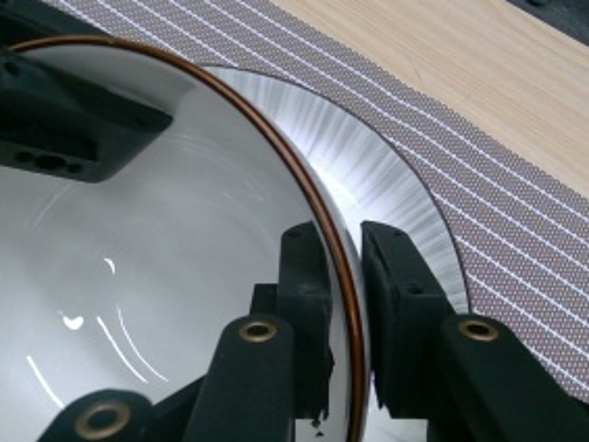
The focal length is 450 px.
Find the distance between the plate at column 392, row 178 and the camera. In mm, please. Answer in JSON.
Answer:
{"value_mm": 177}
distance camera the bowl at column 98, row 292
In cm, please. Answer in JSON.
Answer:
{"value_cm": 13.6}
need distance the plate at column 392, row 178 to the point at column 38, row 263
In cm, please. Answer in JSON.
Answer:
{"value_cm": 12.5}
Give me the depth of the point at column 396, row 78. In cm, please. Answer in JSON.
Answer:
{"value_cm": 24.1}
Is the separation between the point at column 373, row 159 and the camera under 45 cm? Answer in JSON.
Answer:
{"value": true}
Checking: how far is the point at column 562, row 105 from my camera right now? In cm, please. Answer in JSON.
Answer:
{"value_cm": 25.0}
